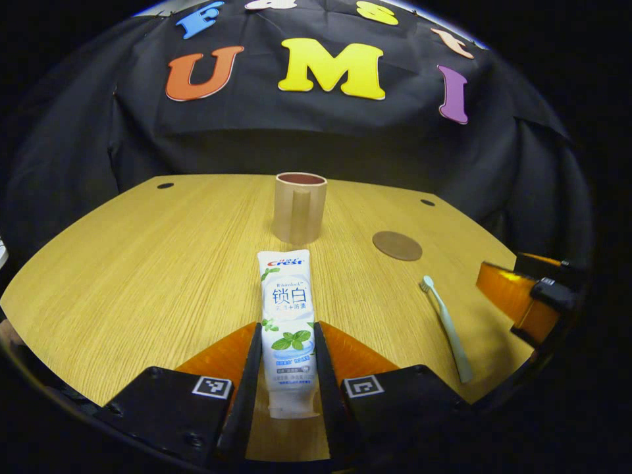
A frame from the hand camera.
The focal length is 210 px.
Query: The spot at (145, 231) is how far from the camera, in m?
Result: 0.271 metres or so.
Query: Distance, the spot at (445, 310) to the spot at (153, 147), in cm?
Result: Just about 91.8 centimetres.
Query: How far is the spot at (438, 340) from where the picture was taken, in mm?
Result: The spot at (438, 340) sits about 174 millimetres away.
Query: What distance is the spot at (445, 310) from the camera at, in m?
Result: It's 0.198 metres away.
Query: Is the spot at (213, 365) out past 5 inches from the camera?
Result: no
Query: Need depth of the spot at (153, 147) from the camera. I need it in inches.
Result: It's 20.4 inches away.
